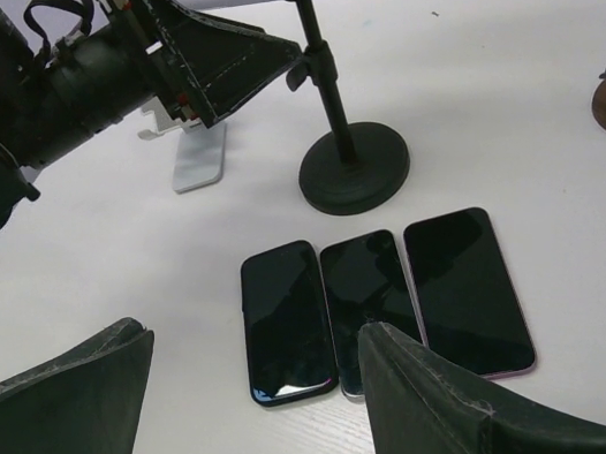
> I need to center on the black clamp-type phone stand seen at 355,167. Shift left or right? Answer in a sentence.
I'd say right.
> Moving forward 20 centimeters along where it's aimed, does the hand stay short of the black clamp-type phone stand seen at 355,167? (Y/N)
Y
